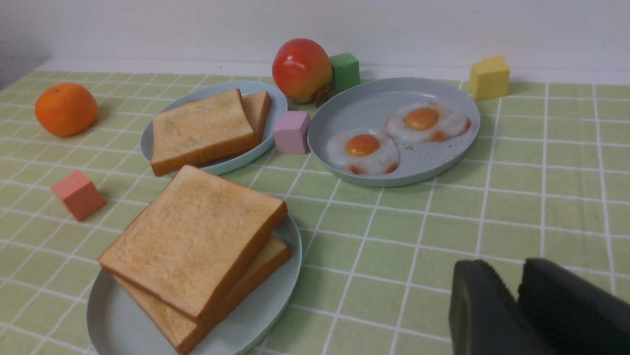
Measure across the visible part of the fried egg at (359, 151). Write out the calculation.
Physical size ≈ 7.8 cm
Edges: (327, 151), (398, 151)
Size in pixels = 398 − 327 = 71 px
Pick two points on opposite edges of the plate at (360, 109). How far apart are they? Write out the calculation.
Physical size ≈ 18.6 cm
Edges: (308, 142), (479, 122)
Size in pixels = √((479 − 308)² + (142 − 122)²) = 172 px
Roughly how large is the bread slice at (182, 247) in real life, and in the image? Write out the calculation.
Physical size ≈ 11.7 cm
Edges: (149, 293), (232, 182)
Size in pixels = √((232 − 149)² + (293 − 182)²) = 139 px
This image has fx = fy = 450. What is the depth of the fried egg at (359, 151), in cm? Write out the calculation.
Depth = focal length × physical size ÷ size in pixels = 450 × 7.8 ÷ 71 = 49.4 cm
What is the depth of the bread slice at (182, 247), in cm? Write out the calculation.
Depth = focal length × physical size ÷ size in pixels = 450 × 11.7 ÷ 139 = 37.9 cm
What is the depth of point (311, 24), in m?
0.633
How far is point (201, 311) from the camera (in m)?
0.330
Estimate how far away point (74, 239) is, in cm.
47.6
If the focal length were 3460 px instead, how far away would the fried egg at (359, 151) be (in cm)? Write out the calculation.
Depth = focal length × physical size ÷ size in pixels = 3460 × 7.8 ÷ 71 = 380.1 cm
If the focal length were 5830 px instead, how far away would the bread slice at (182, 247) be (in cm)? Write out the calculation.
Depth = focal length × physical size ÷ size in pixels = 5830 × 11.7 ÷ 139 = 490.7 cm
